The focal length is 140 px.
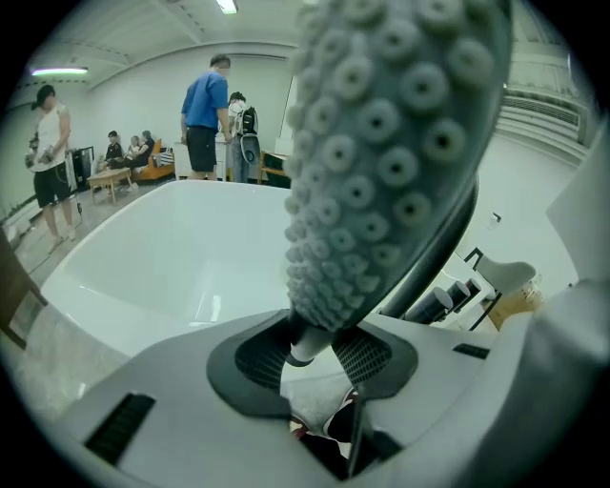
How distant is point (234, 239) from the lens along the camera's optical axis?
0.72 metres

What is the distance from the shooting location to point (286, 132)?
2.23 m

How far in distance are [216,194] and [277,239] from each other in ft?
1.27

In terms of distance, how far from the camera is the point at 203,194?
605 millimetres

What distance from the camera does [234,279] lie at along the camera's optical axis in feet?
2.29

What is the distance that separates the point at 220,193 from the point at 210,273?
41.6 centimetres

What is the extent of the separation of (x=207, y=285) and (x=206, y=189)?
0.48 m

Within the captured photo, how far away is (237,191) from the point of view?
646mm

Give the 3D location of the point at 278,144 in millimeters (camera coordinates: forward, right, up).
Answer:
(1549, -334, 1189)

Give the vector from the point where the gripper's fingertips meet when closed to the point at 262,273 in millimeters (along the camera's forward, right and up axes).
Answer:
(658, -249, -123)

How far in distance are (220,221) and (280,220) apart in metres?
0.31

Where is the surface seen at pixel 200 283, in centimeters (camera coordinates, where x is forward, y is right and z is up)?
(59.2, -51.2, -20.5)

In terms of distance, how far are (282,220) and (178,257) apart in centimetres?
52.2

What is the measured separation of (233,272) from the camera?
725 mm

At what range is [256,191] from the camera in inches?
26.30

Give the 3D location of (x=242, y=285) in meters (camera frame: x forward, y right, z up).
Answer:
(0.692, -0.329, -0.229)

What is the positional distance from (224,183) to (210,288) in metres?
0.52

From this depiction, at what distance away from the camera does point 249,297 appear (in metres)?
0.65

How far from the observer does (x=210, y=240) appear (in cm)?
68.3
